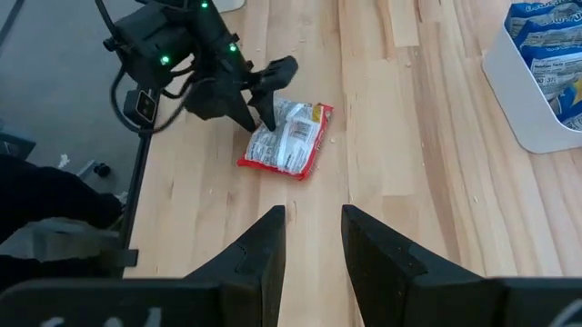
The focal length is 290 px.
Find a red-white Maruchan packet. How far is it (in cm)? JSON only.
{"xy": [284, 149], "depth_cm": 44.0}
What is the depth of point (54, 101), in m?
1.657
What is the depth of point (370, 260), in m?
0.078
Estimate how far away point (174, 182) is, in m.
0.476
